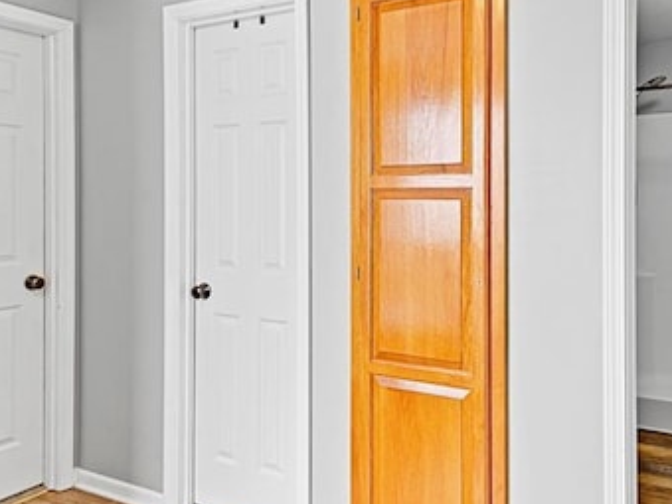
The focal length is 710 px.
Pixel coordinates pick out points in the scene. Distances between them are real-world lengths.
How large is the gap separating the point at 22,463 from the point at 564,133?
277cm

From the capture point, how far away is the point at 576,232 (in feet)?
6.70

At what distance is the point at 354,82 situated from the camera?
8.03 ft

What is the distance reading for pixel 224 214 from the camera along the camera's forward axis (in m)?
3.02

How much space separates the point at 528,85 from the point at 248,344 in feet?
5.18

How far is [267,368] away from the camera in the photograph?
2.94 m

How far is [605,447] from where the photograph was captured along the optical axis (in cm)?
200

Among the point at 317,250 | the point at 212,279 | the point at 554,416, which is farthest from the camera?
the point at 212,279

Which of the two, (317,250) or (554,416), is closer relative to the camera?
(554,416)

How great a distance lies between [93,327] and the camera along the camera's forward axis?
338cm

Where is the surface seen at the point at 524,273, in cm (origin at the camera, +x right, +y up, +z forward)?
(59, -7, 215)

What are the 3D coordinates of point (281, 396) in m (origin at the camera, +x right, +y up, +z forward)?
(-0.21, -0.57, 2.90)

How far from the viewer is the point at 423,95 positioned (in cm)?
229

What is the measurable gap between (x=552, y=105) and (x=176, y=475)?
219 centimetres

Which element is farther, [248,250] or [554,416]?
[248,250]

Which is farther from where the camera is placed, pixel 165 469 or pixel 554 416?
pixel 165 469

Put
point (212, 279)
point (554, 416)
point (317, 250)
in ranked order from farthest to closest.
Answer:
point (212, 279), point (317, 250), point (554, 416)

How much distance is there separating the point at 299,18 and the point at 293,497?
1.85m

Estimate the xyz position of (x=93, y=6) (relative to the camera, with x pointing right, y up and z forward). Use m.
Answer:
(-1.10, 1.12, 3.30)

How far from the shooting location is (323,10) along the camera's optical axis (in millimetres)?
2544

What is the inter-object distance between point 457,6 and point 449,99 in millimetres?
297

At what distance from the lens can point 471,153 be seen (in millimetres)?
2205

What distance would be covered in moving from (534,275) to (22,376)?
7.80 feet
